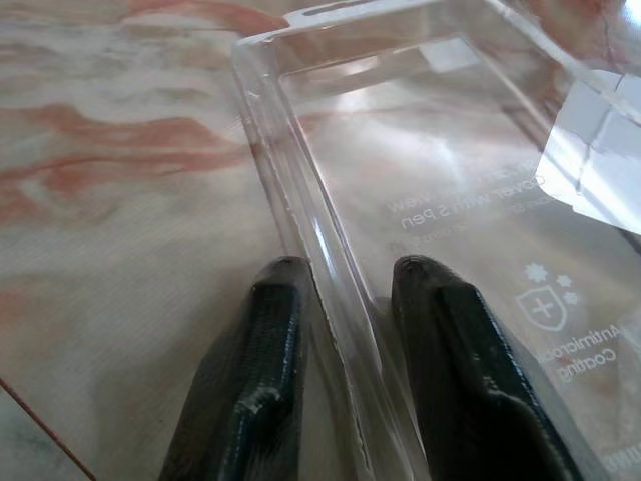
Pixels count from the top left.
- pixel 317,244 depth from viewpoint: 12.3 cm
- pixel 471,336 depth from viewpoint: 6.4 cm
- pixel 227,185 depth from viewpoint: 12.7 cm
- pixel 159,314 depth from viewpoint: 10.2 cm
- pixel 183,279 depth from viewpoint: 10.8 cm
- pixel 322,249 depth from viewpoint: 12.2 cm
